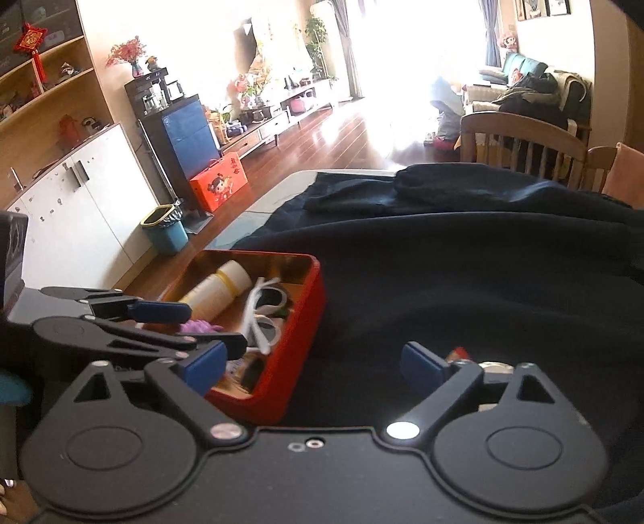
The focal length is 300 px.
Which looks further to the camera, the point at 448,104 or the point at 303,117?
the point at 303,117

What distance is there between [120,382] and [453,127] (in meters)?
2.597

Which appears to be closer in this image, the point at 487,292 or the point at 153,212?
the point at 487,292

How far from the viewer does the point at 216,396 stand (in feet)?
0.776

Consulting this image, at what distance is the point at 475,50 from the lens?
3.014m

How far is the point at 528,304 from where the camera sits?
0.285 meters

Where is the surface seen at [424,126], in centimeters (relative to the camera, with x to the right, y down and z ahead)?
(111.5, -152.8, 268.2)

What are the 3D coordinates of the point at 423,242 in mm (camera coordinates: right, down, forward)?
(137, -43, 369)

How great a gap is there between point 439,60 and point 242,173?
337.8 centimetres

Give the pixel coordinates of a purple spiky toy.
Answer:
[199, 327]

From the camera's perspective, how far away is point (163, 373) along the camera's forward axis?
3.01 inches

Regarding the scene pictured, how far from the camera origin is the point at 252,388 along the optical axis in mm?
286

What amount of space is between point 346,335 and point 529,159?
93.1cm

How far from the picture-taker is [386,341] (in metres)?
0.304

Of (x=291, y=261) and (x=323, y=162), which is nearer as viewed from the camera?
(x=291, y=261)

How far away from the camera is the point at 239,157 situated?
8.500ft

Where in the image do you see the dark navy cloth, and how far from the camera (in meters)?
[463, 282], 0.327 meters

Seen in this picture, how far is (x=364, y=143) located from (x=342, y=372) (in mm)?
2928

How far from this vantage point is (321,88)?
3.655 meters
